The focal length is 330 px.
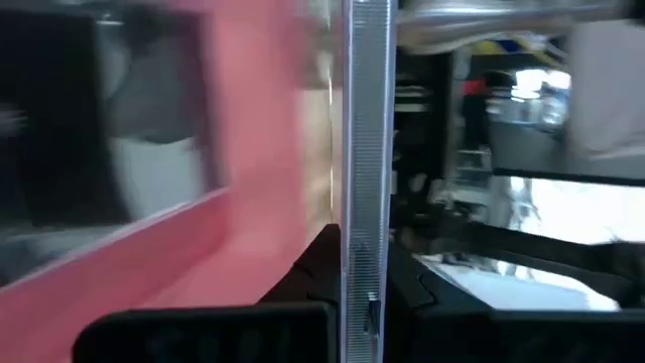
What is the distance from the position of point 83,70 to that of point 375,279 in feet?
0.624

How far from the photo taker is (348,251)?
0.069 meters

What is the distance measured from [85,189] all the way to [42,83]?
0.181ft

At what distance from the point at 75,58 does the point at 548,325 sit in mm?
219

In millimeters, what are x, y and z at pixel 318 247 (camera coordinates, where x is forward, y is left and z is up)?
(87, 2, -17)

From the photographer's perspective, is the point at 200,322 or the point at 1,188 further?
the point at 1,188

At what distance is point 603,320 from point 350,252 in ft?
0.140

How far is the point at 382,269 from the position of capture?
70 millimetres

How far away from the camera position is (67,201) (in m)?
0.167

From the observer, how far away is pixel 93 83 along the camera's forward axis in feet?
0.576

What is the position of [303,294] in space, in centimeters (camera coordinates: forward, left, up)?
(6.2, 0.4, -2.1)

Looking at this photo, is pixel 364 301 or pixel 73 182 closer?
pixel 364 301

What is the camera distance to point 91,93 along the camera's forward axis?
0.572ft

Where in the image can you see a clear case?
[365,151]

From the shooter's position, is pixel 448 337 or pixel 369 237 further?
pixel 369 237

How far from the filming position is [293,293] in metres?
0.063

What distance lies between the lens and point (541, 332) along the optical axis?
35 mm

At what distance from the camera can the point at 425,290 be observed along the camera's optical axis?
6.4 cm
